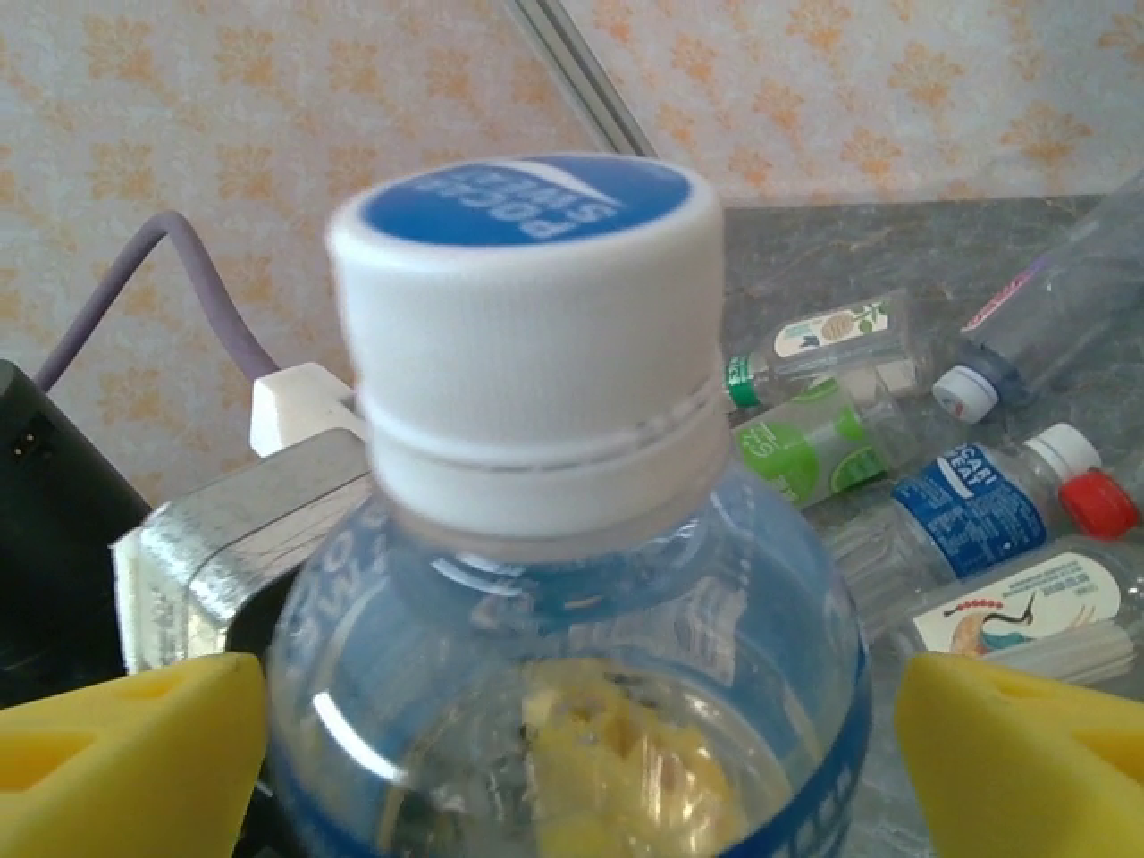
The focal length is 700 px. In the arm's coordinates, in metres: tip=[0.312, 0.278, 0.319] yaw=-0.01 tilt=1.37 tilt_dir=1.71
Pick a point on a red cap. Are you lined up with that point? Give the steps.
Red cap: at (1100, 504)
Spot straight below the gripper: (582, 685)
Offset right in the picture ≈ 0.112 m
Offset up in the picture ≈ 0.168 m
Picture right, in the arm's axes = (cos(yaw), sin(yaw)) = (cos(-0.01), sin(-0.01)) = (1.000, -0.010)
Picture up, in the arm's axes = (-sin(yaw), cos(yaw)) = (0.010, 1.000)
Move = offset right × picture right + offset up × picture up = 0.112 × (1.000, -0.010) + 0.168 × (0.010, 1.000) = (0.114, 0.167) m
Target = tip + move = (0.312, 0.278) + (0.114, 0.167) = (0.426, 0.445) m
Length of the move = √(0.114² + 0.167²) = 0.202 m
Lined up (within 0.02 m)? 0.202 ≥ 0.02, so no
